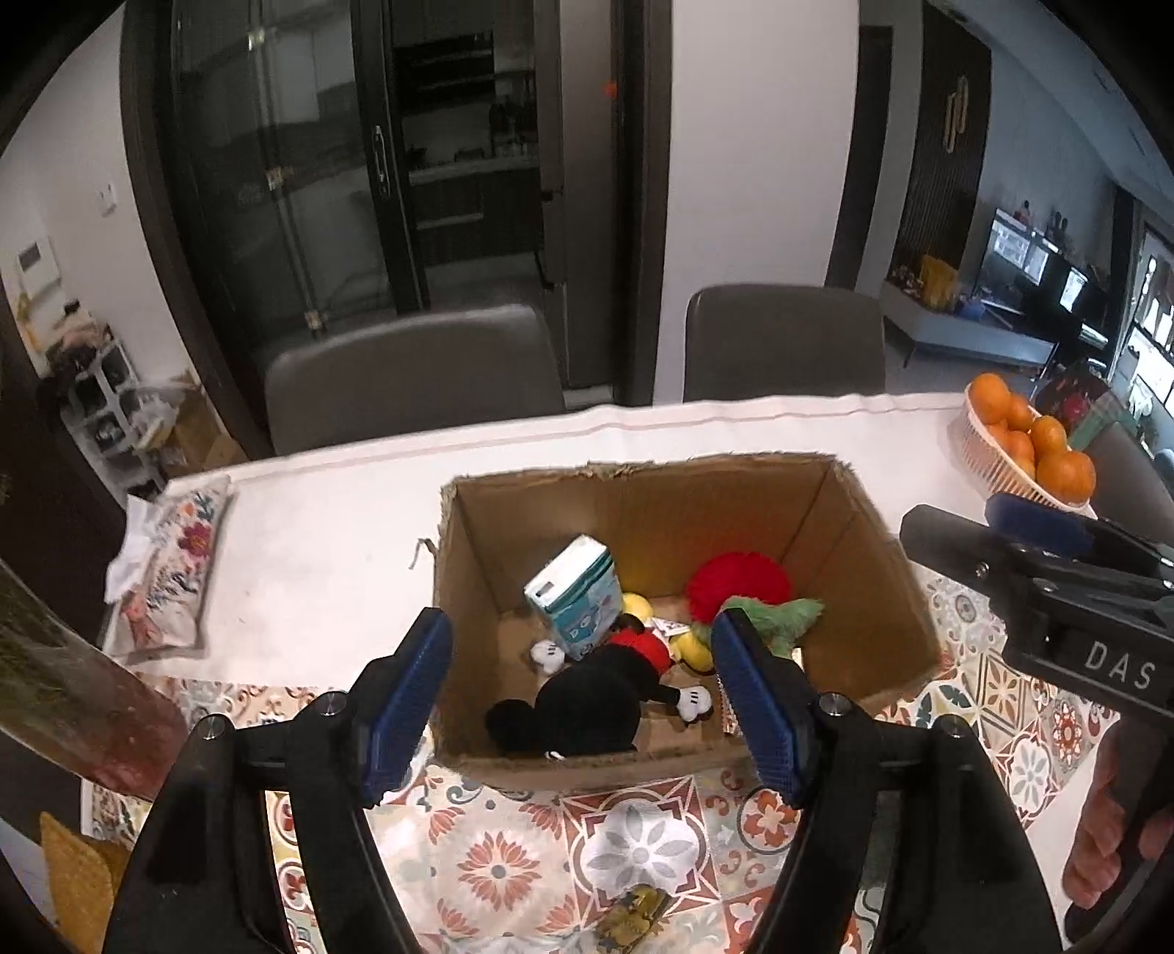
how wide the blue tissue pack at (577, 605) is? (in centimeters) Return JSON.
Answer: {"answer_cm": 5.3}
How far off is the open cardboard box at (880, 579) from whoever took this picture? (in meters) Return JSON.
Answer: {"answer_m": 0.208}
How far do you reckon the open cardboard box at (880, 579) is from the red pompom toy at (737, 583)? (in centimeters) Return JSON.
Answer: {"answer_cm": 10.2}
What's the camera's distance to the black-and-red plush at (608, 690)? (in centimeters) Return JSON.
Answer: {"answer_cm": 24.3}
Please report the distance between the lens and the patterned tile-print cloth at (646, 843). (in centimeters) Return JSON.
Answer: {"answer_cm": 22.9}
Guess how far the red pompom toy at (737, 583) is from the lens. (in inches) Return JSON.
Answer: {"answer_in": 11.4}
